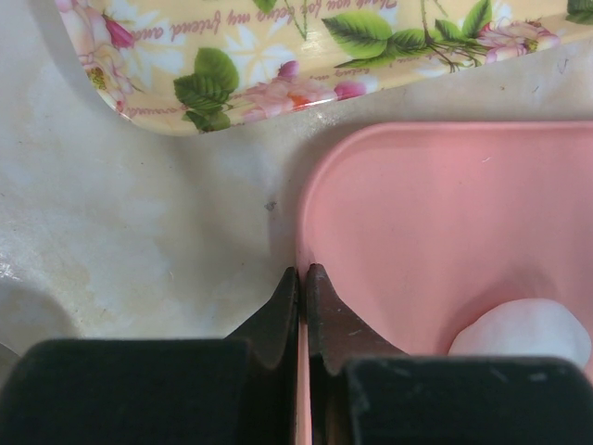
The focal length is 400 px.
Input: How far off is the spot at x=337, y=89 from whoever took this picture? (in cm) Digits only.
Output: 12.5
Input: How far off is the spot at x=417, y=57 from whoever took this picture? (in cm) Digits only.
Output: 13.9
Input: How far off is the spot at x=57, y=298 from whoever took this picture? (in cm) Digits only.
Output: 12.8
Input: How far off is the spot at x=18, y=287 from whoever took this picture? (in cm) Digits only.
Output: 12.3
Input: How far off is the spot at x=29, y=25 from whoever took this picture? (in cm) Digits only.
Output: 10.9
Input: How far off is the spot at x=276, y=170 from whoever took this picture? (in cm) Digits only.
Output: 14.1
